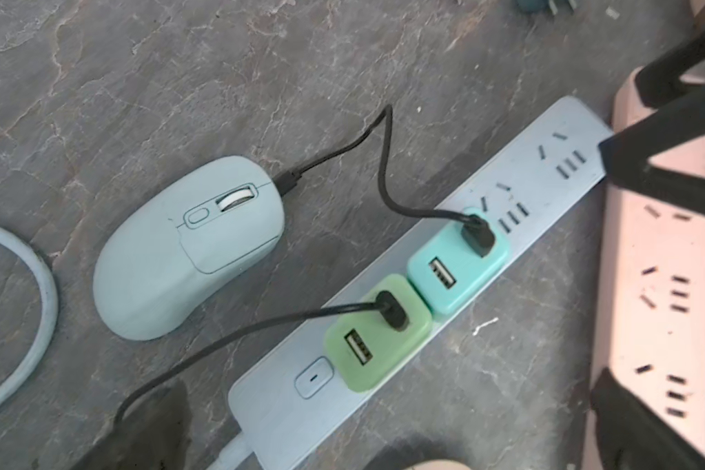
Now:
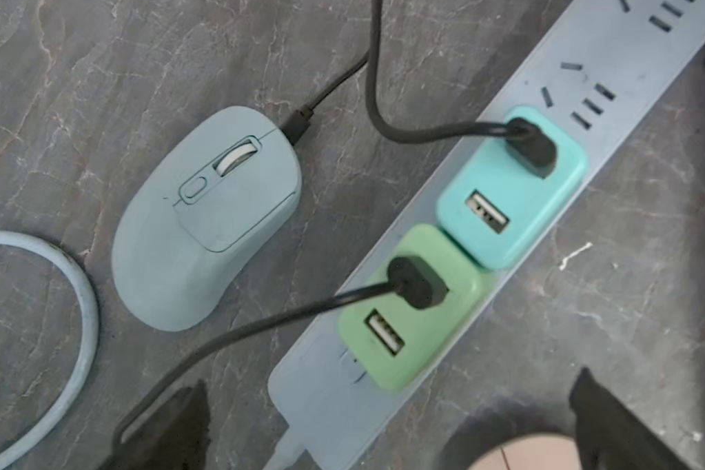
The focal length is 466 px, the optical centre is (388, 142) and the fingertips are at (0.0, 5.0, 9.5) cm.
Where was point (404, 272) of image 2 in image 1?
[388, 299]
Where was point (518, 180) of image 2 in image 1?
[465, 255]
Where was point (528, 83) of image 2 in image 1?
[472, 191]
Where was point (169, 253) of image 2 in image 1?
[161, 267]
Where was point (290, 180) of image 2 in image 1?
[276, 226]
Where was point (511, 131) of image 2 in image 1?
[471, 220]
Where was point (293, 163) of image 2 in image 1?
[281, 213]
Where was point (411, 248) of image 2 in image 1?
[388, 288]
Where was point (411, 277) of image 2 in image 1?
[393, 303]
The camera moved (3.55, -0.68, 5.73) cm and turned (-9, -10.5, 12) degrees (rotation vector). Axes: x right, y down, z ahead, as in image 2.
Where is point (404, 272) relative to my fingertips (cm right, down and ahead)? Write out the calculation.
Same point in image 1: (388, 299)
Lens distortion: small
Corrected for the turn = (388, 299) rotated by (9, 10.5, -12) degrees = (497, 212)
Parallax in x = 497 - 404 = 93 px
Pixels from centre = 497 - 388 = 109 px
Depth = (focal length · move right - pixels from centre · move ahead) / parallax = (466 · 3.55 - 109 · 5.73) / 93 = (1654.3 - 624.57) / 93 = 1029.73 / 93 = 11.1 cm
Right of the camera ≈ 0.4 cm
Down from the camera ≈ 2.9 cm
From the fingertips = (right, down, depth) - fingertips = (0.4, 2.9, 11.1) - (0.0, 5.0, 9.5) = (0.4, -2.1, 1.6) cm
If I closed now, would that point be between the fingertips? no
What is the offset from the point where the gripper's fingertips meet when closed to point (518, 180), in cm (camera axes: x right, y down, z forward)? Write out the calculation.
Same point in image 1: (465, 255)
Lens distortion: small
Corrected for the turn = (465, 255) rotated by (9, 10.5, -12) degrees = (568, 156)
Parallax in x = 568 - 518 = 50 px
Pixels from centre = 568 - 388 = 180 px
Depth = (focal length · move right - pixels from centre · move ahead) / parallax = (466 · 3.55 - 180 · 5.73) / 50 = (1654.3 - 1031.4) / 50 = 622.9 / 50 = 12.5 cm
Right of the camera = (x - centre x) · depth / focal length = (518 - 388) · 12.5 / 466 = 3.5 cm
Down from the camera = (y - centre y) · depth / focal length = (180 - 142) · 12.5 / 466 = 1.0 cm
From the fingertips = (right, down, depth) - fingertips = (3.5, 1.0, 12.5) - (0.0, 5.0, 9.5) = (3.5, -4.0, 3.0) cm
If I closed now, would that point be between the fingertips? no
